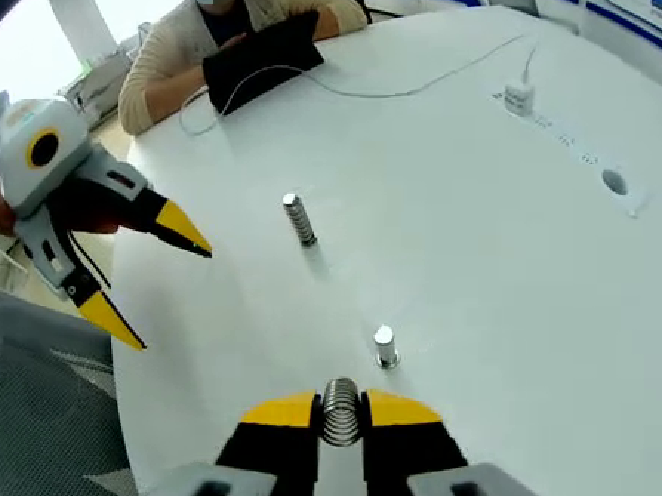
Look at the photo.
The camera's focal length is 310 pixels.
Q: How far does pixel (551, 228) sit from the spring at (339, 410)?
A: approx. 0.258 metres
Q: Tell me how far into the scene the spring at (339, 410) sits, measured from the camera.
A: approx. 0.097 metres
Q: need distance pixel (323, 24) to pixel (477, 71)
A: approx. 0.396 metres
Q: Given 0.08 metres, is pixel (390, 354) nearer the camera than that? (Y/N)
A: N
